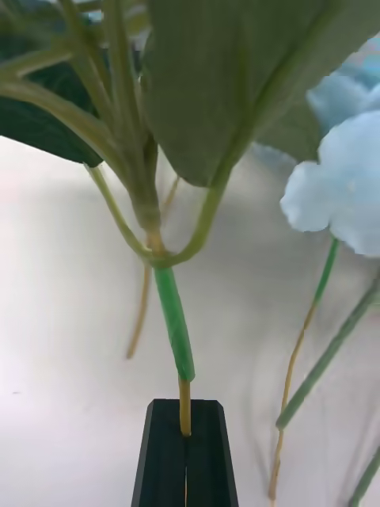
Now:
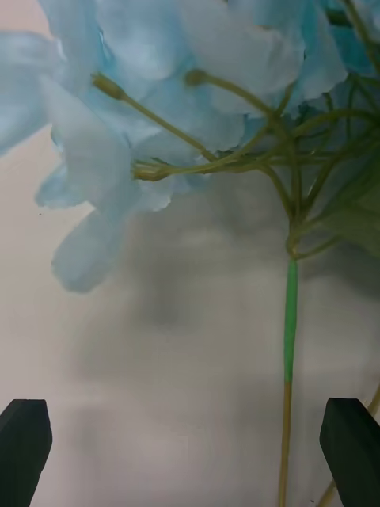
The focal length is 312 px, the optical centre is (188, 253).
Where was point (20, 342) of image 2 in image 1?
out of view
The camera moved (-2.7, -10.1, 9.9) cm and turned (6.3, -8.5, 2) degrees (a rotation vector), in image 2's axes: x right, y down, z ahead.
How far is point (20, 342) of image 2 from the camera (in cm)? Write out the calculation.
Same point in image 1: out of view, so can't triangulate
Estimated depth ~ 13.0 cm
